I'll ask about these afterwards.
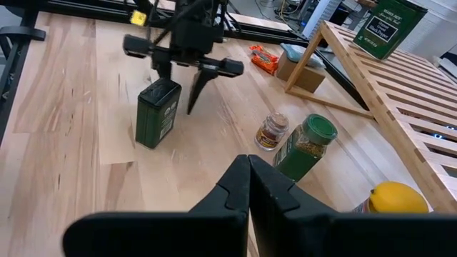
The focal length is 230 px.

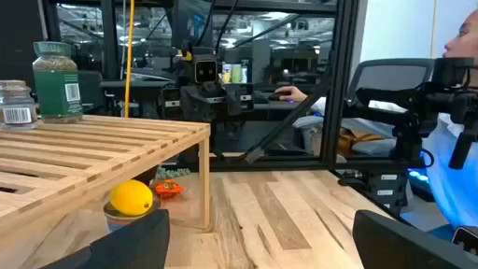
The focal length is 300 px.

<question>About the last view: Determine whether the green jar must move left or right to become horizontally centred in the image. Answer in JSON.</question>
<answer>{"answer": "right"}</answer>
